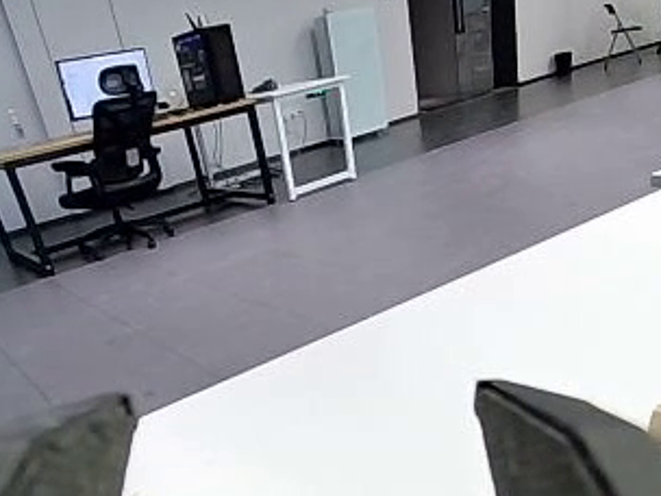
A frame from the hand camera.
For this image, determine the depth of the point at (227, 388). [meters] 0.463 m
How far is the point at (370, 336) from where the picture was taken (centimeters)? 51.5 cm
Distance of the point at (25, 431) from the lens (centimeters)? 6.8 cm
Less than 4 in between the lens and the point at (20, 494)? yes
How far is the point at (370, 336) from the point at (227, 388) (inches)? 4.8 in
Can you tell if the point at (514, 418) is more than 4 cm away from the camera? yes
